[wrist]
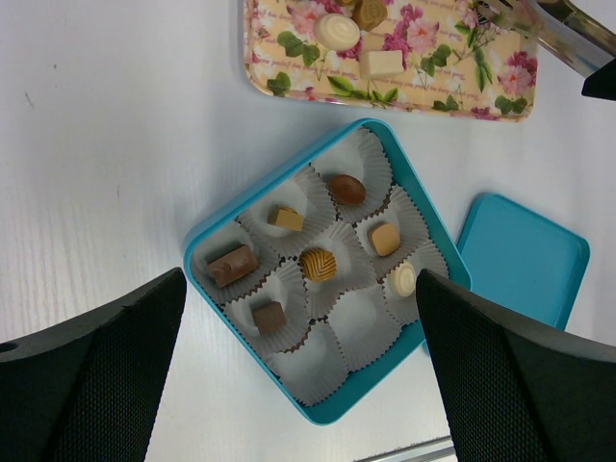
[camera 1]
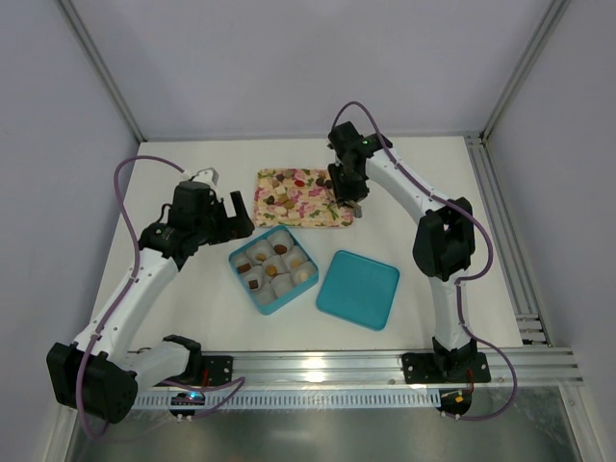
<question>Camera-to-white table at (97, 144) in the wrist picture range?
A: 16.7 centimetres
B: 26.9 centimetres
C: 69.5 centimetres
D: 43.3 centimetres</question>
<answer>B</answer>
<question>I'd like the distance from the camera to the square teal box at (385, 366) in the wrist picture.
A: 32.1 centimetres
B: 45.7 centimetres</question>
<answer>A</answer>
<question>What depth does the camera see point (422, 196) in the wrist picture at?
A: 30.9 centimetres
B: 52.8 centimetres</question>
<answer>A</answer>
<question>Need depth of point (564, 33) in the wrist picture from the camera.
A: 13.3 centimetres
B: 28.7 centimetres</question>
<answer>B</answer>
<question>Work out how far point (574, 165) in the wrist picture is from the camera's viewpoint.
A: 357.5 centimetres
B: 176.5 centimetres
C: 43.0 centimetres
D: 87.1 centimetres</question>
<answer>C</answer>
